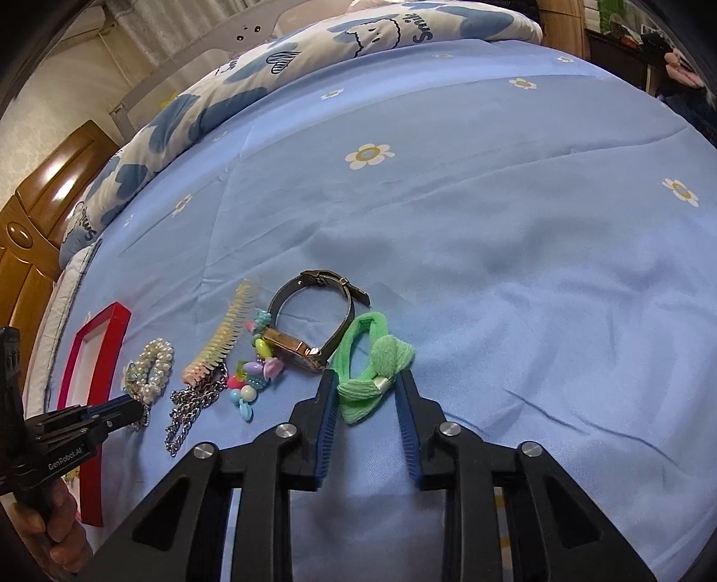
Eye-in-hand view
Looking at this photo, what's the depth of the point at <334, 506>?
Roughly 0.102 m
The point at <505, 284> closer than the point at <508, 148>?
Yes
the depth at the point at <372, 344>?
Roughly 0.132 m
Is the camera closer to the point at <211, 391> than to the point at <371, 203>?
Yes
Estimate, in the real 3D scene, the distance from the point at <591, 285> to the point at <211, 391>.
Roughly 0.245 m
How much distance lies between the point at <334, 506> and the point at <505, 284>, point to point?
Roughly 0.141 m
